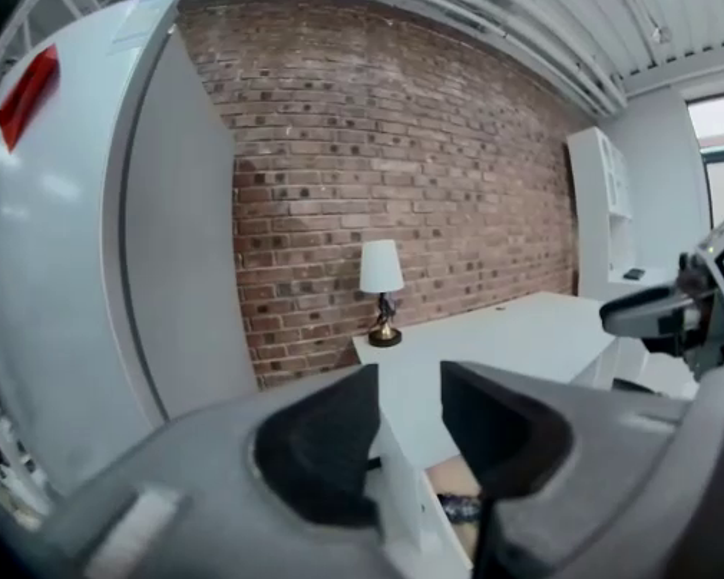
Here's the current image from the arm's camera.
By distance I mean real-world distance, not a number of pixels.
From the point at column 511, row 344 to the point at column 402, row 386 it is 40.5 centimetres.
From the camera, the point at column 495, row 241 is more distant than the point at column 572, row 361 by 53.2 centimetres.
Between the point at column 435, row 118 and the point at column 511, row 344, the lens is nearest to the point at column 511, row 344.
